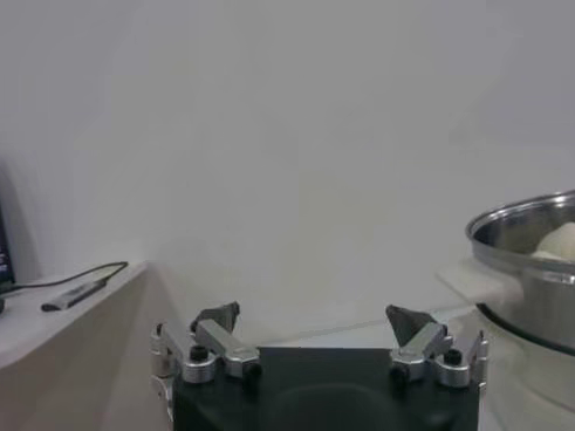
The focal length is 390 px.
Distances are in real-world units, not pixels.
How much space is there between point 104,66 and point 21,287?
40.8 centimetres

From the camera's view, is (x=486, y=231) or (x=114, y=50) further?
(x=114, y=50)

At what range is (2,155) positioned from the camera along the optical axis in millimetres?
711

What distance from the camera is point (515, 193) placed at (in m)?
0.655

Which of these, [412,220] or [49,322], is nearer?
[49,322]

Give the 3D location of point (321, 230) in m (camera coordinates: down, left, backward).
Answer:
(0.026, -0.061, -0.689)

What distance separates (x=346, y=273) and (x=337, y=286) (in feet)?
0.093

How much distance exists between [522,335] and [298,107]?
1.597 ft

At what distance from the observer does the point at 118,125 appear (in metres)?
0.690

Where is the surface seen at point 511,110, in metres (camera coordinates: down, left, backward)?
(-0.178, -0.380, -0.637)

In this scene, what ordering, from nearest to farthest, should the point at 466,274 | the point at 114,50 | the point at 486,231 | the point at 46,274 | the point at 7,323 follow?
the point at 466,274 → the point at 486,231 → the point at 7,323 → the point at 114,50 → the point at 46,274

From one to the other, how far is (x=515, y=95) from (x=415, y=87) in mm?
170

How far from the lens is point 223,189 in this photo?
27.24 inches

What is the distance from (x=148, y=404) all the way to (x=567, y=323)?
0.750m

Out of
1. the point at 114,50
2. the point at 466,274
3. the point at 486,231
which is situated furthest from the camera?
the point at 114,50

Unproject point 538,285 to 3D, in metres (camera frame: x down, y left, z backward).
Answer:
(0.054, -0.193, -0.288)

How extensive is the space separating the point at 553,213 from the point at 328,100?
1.245 feet

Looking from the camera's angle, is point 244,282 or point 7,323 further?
point 244,282

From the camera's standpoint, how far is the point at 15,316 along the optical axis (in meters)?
0.505

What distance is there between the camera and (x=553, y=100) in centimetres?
62.9

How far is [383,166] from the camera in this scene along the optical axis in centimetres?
66.6

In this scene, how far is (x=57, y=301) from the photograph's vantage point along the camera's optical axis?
507 mm

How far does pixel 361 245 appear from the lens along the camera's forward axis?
2.257 ft
